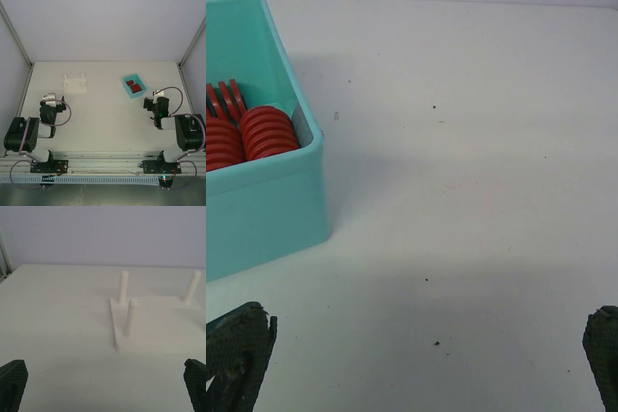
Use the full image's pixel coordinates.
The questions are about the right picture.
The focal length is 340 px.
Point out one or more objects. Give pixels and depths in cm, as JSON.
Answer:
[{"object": "tabletop", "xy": [491, 172], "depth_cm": 21.8}, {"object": "teal bin", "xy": [234, 216], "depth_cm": 13.3}]

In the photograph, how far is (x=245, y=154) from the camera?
18.8 cm

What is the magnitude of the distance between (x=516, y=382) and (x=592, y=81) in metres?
0.265

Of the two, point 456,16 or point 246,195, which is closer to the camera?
point 246,195

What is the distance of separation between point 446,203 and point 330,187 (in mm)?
71

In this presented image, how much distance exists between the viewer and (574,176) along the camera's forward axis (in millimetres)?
219

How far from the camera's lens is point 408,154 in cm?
22.4

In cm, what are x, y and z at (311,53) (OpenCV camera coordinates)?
(-8.7, -13.3, 29.5)

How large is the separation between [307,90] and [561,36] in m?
0.262

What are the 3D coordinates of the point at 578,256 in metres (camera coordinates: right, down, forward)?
(0.092, 0.028, 0.182)

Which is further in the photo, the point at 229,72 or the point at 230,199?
the point at 229,72

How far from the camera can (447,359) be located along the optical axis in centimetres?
14.7

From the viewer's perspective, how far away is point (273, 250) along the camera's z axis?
0.165 metres

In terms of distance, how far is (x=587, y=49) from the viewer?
326 millimetres

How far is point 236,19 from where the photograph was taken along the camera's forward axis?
0.202 metres

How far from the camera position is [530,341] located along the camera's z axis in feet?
0.503

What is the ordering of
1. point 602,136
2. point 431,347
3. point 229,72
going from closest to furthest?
point 431,347 → point 229,72 → point 602,136

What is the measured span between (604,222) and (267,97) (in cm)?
23.7
